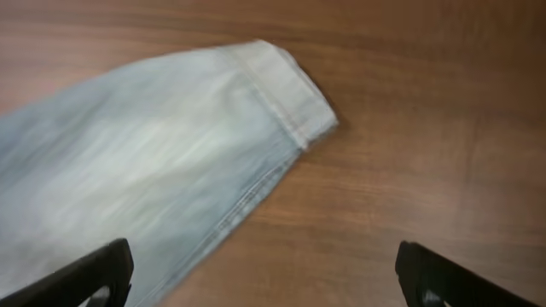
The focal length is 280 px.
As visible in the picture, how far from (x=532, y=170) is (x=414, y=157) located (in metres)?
0.097

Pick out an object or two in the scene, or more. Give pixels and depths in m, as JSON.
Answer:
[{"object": "hemmed leg", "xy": [290, 94], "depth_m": 0.224}, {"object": "denim", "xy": [146, 162], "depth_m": 0.224}]

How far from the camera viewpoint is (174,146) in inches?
8.83

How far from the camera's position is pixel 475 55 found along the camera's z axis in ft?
0.747

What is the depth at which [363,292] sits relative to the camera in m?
0.218

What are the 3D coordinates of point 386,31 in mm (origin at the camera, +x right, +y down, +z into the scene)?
(97, -101, 229)

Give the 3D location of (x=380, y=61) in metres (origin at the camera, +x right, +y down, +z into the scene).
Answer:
(0.091, -0.075, 0.228)

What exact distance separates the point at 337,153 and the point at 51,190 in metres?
0.235

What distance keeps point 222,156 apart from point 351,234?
12.1cm

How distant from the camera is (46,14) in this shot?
0.231 metres

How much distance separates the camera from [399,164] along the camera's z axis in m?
0.223

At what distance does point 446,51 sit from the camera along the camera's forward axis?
0.228m

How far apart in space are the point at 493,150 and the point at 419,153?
2.41 inches

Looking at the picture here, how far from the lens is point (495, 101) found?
226 millimetres

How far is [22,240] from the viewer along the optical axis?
8.72 inches
